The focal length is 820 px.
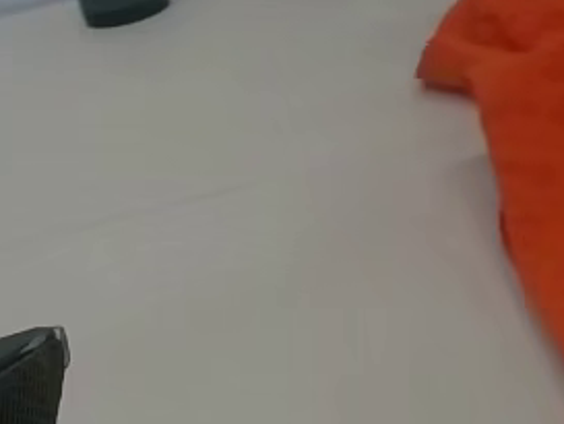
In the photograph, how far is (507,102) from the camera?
282 millimetres

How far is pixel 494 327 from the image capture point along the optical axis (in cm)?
22.2

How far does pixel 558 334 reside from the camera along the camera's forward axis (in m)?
0.208

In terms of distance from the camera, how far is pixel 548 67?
28.8 cm

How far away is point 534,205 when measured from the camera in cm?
25.0

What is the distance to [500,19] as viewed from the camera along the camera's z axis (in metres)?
0.361

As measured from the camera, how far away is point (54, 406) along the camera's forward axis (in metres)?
0.099

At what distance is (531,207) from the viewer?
249mm

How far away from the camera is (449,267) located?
250 millimetres
